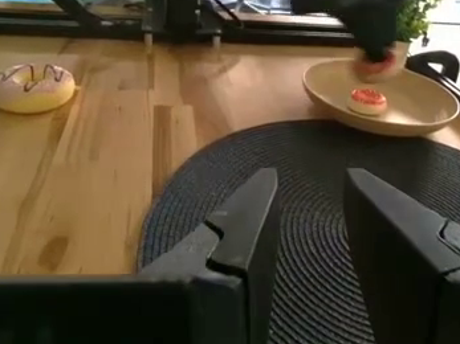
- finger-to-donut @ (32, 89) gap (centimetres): 43.6
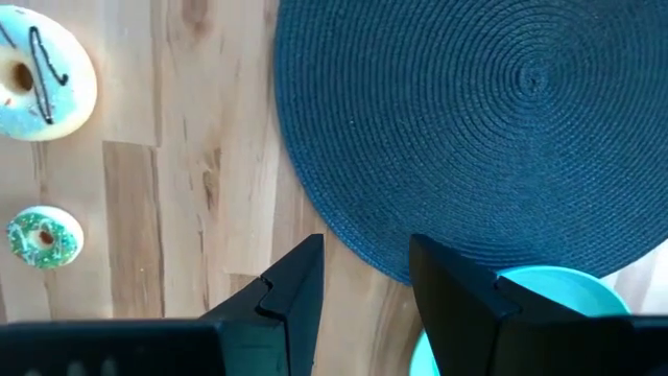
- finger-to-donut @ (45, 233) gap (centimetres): 28.6
